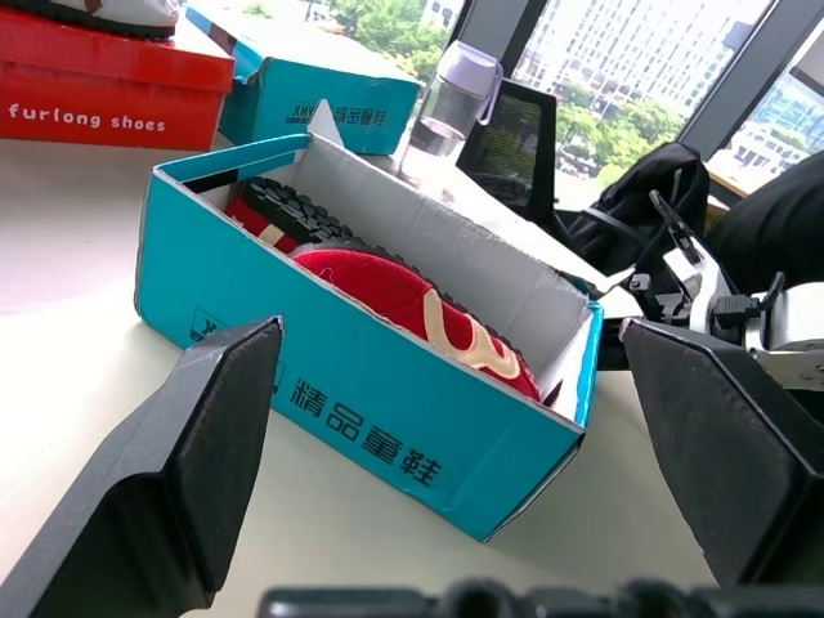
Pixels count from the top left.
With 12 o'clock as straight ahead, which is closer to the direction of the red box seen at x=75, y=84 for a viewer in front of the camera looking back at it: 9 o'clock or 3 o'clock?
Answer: 3 o'clock
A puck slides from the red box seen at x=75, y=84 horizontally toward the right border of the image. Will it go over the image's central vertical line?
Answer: yes
